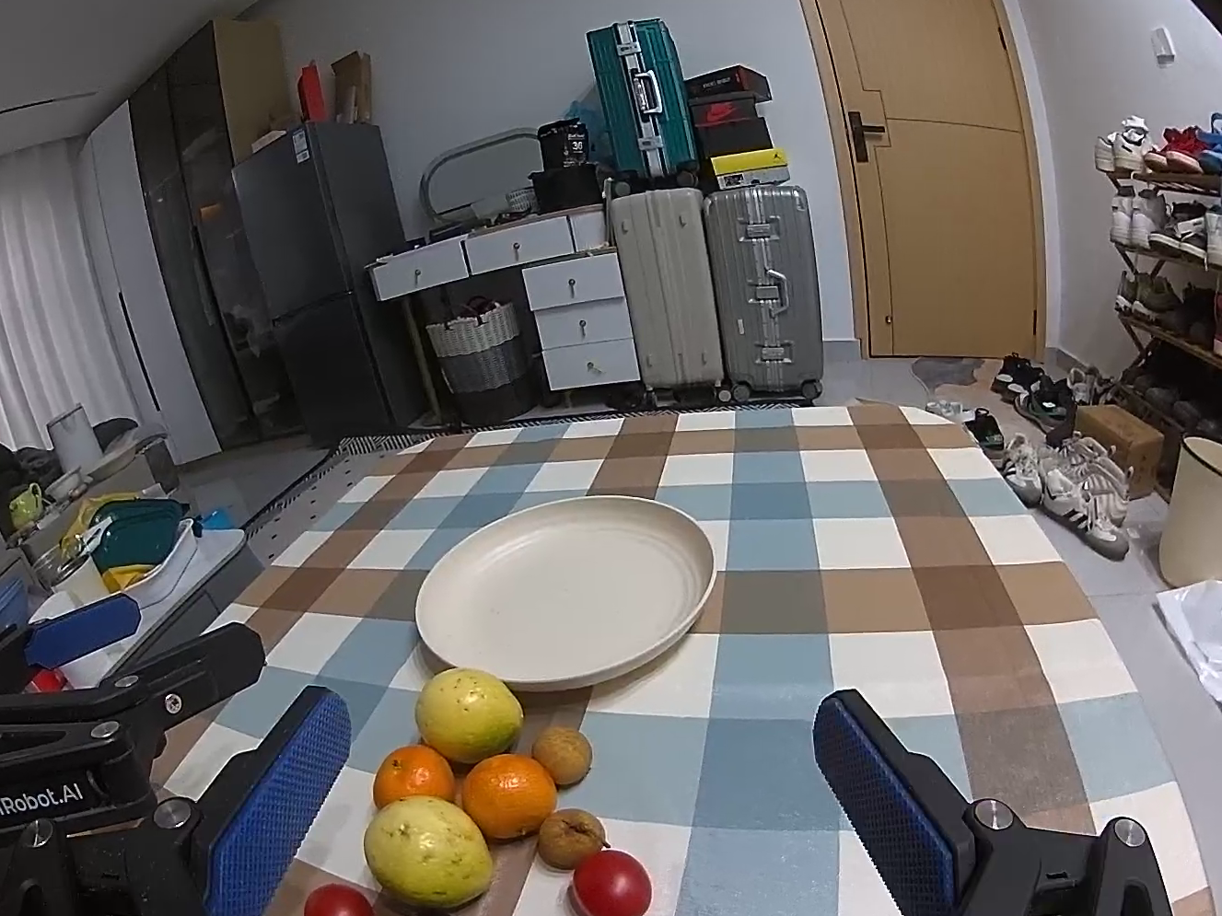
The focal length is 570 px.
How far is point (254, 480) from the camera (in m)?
2.332
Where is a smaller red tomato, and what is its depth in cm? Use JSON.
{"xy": [337, 912], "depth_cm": 17.9}
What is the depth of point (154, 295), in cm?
225.8
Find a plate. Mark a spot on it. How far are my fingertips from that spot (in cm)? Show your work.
Where the fingertips would meet: at (586, 694), depth ~ 12.9 cm
Plate: at (563, 597), depth ~ 37.7 cm
Ahead = object depth - fingertip depth = 37.7 - 12.9 = 24.8 cm
Right of the fingertips ~ -1.4 cm
Down from the fingertips ~ 0.3 cm
Distance = sqrt(ahead**2 + right**2 + down**2) = sqrt(24.8**2 + (-1.4)**2 + 0.3**2) = 24.8 cm
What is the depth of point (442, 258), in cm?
183.0
